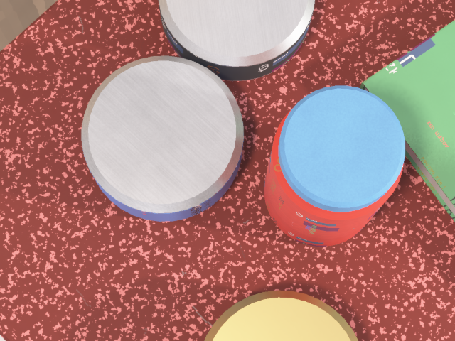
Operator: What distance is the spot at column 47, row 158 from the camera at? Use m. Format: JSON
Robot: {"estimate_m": 0.592}
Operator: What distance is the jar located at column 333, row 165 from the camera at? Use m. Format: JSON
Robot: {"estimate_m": 0.477}
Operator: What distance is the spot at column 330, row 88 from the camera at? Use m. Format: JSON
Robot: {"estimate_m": 0.485}
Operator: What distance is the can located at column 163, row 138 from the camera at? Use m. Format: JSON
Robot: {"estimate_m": 0.559}
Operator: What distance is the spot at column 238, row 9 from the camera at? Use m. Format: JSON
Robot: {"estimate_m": 0.574}
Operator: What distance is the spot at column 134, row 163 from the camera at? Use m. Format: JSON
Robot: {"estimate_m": 0.556}
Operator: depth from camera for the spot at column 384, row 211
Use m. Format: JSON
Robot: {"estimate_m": 0.588}
